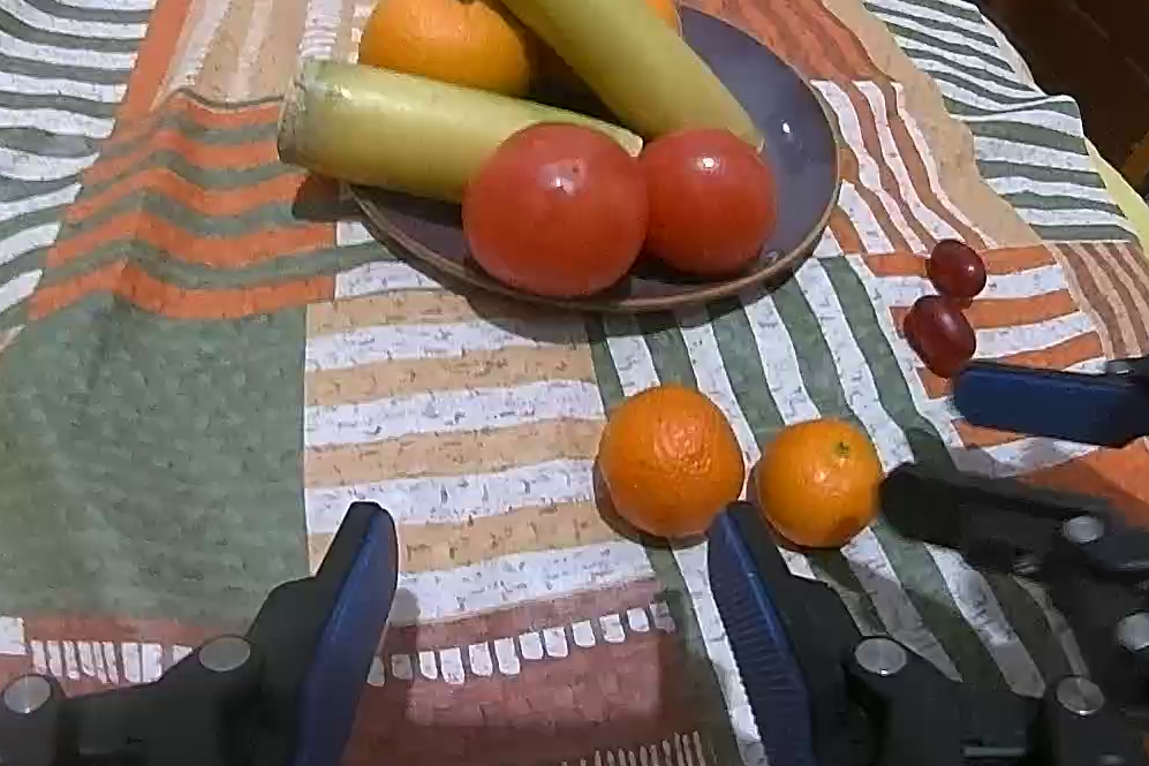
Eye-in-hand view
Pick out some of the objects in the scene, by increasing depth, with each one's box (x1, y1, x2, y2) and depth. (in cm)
orange fruit: [597, 385, 744, 538], 15.8 cm
orange fruit: [754, 418, 883, 548], 16.5 cm
red tomato: [462, 123, 648, 298], 17.4 cm
red tomato: [638, 128, 776, 276], 19.8 cm
green sugarcane piece: [277, 59, 642, 203], 20.3 cm
red tomato: [927, 238, 987, 305], 23.0 cm
dark round plate: [349, 7, 838, 312], 26.6 cm

